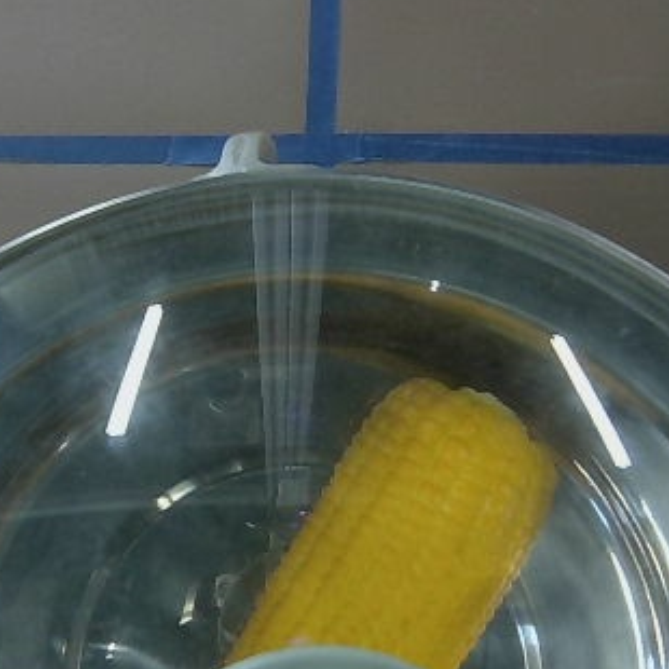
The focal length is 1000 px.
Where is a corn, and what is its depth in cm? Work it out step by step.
Position in the image: (417, 529)
Edges: (316, 503), (495, 611)
Size in the image = sqrt((495 - 316)^2 + (611 - 503)^2) = 209 px
Physical size: about 5.0 cm
Distance from the camera = focal length * physical size / size in the image = 1000 * 5.0 / 209 = 23.9 cm
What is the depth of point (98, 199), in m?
0.333
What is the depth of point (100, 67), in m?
0.336
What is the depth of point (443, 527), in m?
0.229
